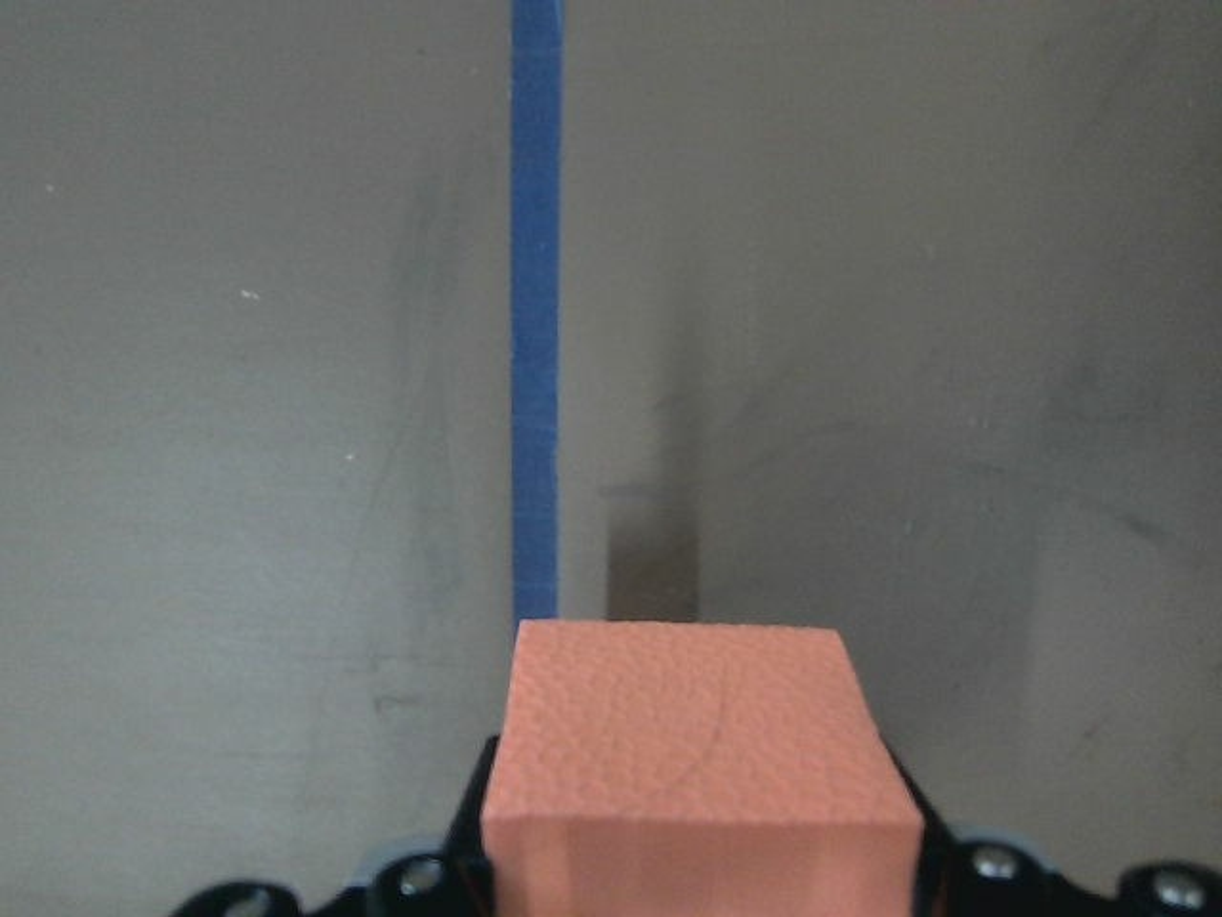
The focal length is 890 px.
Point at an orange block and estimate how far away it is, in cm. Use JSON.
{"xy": [690, 768], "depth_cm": 13.3}
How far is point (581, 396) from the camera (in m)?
0.188
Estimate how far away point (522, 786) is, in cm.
12.8
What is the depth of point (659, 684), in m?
0.155
